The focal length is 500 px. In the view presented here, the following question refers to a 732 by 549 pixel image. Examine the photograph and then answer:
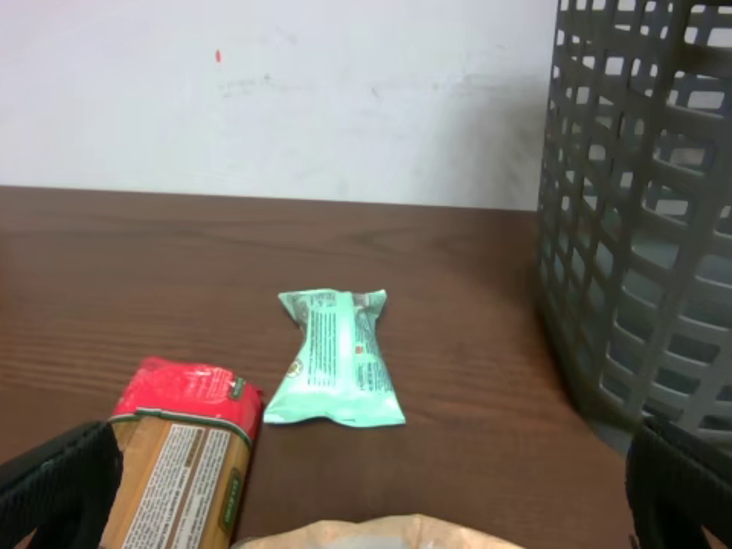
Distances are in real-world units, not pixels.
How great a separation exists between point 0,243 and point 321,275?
35.3 centimetres

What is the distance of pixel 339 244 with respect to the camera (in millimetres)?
526

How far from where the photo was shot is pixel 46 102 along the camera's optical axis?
0.592 m

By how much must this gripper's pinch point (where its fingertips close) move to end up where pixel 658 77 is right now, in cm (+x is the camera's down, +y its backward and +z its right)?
(-11.2, -10.2, 11.9)

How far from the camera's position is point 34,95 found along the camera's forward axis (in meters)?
0.589

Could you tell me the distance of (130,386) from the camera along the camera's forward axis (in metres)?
0.297

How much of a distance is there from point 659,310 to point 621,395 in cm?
7.0

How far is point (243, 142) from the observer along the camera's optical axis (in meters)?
0.599

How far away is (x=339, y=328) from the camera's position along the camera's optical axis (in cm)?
34.2

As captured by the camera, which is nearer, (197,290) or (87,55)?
(197,290)

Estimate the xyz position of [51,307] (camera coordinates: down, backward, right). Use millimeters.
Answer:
(28, -417, -272)

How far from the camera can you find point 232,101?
0.574 metres

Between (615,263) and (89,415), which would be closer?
(615,263)

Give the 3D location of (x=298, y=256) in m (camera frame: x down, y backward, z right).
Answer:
(-0.018, -0.504, -0.070)

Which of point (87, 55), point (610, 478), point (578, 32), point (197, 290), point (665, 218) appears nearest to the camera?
point (610, 478)

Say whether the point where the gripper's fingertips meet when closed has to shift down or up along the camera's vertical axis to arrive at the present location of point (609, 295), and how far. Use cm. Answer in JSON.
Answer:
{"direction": "up", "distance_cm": 2.4}

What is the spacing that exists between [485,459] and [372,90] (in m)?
0.414

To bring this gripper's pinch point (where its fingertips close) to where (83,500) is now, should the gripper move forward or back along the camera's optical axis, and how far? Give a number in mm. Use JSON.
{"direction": "back", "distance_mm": 24}

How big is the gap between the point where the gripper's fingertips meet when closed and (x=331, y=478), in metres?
0.204

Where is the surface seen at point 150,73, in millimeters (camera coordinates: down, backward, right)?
(-233, -565, -251)

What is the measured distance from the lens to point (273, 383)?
0.346 m

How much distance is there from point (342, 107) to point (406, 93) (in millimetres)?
74

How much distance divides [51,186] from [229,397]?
0.533 metres

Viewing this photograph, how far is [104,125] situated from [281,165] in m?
0.226

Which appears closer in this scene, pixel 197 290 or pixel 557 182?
pixel 557 182

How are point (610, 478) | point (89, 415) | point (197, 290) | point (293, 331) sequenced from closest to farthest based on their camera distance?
point (610, 478) → point (89, 415) → point (293, 331) → point (197, 290)

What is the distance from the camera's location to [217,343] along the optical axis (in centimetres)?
38.1
